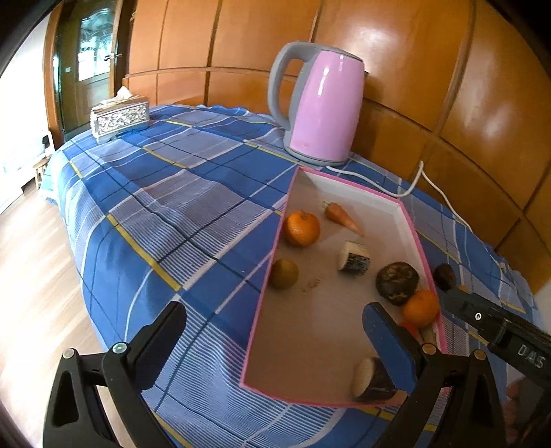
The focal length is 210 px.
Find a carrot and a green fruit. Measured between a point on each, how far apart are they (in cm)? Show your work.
Carrot: pixel (343, 216), depth ≈ 26.3 cm
Green fruit: pixel (283, 274), depth ≈ 17.6 cm
Offset across the image ≈ 10.1 cm
Depth offset = 26.3 − 17.6 = 8.7 cm
Distance = √(offset across the image² + depth offset²) = √(10.1² + 8.7²) = 13.3 cm
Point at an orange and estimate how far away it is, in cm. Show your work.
Position in the image: (301, 228)
Edge pixels: (301, 210), (301, 247)
Span in the image = 247 − 210 = 37 px
True span ≈ 3.8 cm
Depth = focal length × true span / span in the image = 210 × 3.8 / 37 = 21.6 cm
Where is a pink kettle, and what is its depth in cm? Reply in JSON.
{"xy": [320, 110], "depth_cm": 32.2}
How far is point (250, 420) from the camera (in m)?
0.119
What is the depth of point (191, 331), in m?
0.152
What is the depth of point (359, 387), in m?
0.123
